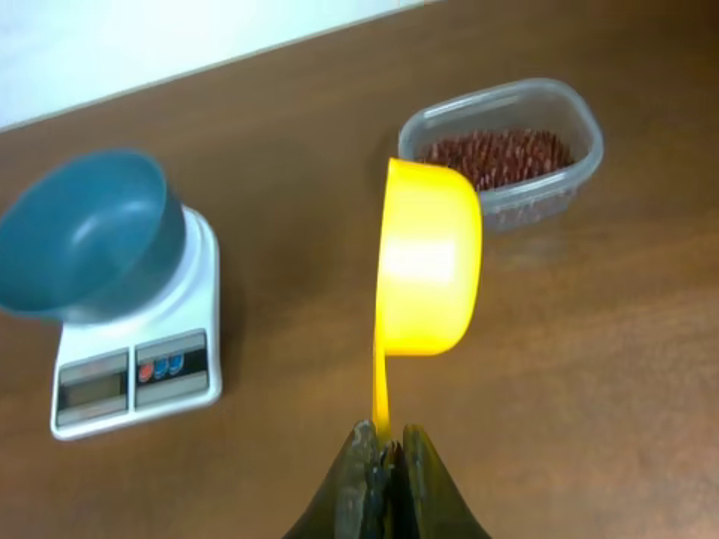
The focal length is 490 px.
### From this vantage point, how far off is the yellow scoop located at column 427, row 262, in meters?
Somewhere near 0.123 m.

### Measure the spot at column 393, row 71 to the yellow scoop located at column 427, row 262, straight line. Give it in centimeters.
Straight line: 52.7 cm.

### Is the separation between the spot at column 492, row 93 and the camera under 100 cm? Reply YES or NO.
YES

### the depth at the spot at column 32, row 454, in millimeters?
I'd estimate 445 mm.

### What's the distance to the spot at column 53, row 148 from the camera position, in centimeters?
About 67.8 cm from the camera.

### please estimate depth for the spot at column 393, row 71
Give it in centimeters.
Estimated at 59.1 cm.

